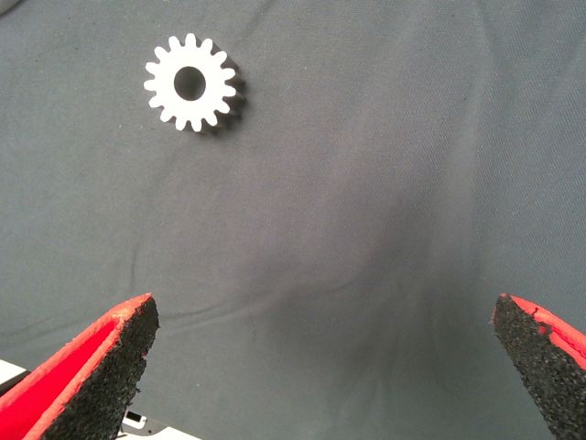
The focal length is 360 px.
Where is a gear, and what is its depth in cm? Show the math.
Position in the image: (189, 86)
Edges: (167, 51), (217, 119)
Apparent size = sqrt((217 - 167)^2 + (119 - 51)^2) = 84 px
Real size ≈ 3.6 cm
Distance = focal length * real size / apparent size = 360 * 3.6 / 84 = 15.4 cm
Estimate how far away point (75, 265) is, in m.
0.202
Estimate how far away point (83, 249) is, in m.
0.200
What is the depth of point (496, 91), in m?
0.174
